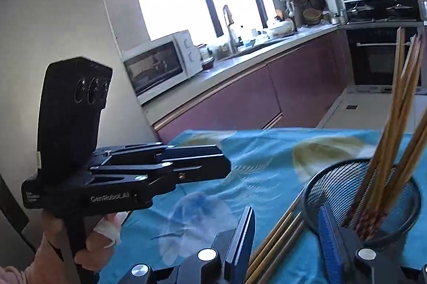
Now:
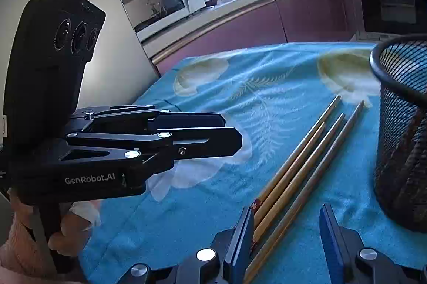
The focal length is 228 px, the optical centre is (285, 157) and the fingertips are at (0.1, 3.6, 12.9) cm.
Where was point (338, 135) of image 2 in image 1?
[299, 223]
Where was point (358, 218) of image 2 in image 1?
out of view
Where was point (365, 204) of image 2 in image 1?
[313, 275]
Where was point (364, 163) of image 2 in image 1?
[316, 247]
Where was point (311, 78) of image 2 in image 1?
[286, 168]
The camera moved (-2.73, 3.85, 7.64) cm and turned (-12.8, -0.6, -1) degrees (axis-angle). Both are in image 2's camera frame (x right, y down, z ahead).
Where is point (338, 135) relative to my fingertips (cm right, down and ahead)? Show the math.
Match in image 1: (299, 223)
Lens distortion: small
Without the rotation = (299, 223) rotated by (12.8, 0.6, 1) degrees = (300, 171)
Parallax in x = 300 − 338 = -38 px
Pixels from centre = 300 − 285 = 15 px
Depth = (focal length × move right − pixels from centre × move ahead) / parallax = (228 × (-2.73) − 15 × 7.64) / (-38) = (-622.44 − 114.6) / (-38) = -737.04 / (-38) = 19.4 cm
Right of the camera = (x − centre x) × depth / focal length = (338 − 285) × 19.4 / 228 = 4.5 cm
Down from the camera = (y − centre y) × depth / focal length = (135 − 157) × 19.4 / 228 = -1.9 cm
Offset = (right, down, depth) − fingertips = (4.5, -1.9, 19.4) − (0.1, 3.6, 12.9) = (4.4, -5.5, 6.5) cm
Between the fingers? no
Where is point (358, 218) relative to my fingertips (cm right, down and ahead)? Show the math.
Match in image 1: out of view, so can't triangulate
Depth ≈ 14.6 cm
Right of the camera ≈ 5.0 cm
Down from the camera ≈ 4.2 cm
Offset = (right, down, depth) − fingertips = (5.0, 4.2, 14.6) − (0.1, 3.6, 12.9) = (4.9, 0.6, 1.7) cm
Between the fingers? maybe
